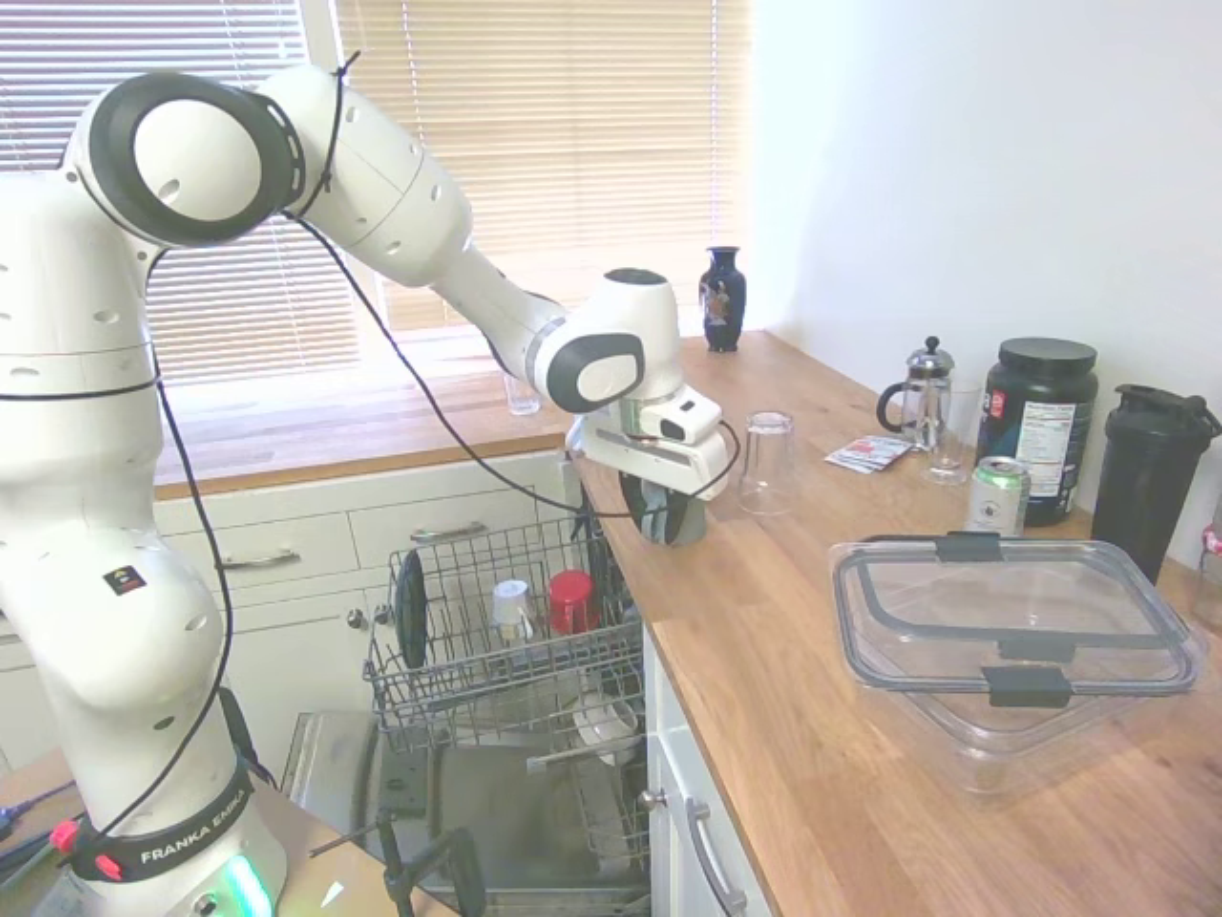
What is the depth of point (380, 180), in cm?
57.8
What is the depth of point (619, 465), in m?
0.932
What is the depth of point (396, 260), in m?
0.620
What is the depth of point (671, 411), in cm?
82.9
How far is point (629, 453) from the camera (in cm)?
91.1
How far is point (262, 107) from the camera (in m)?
0.497
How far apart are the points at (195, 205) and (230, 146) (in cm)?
4.3
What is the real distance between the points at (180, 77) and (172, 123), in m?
0.033
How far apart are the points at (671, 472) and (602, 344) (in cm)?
19.9
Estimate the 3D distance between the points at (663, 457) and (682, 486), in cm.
4.0
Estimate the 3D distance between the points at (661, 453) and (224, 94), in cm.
55.5
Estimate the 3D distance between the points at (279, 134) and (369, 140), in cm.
8.0
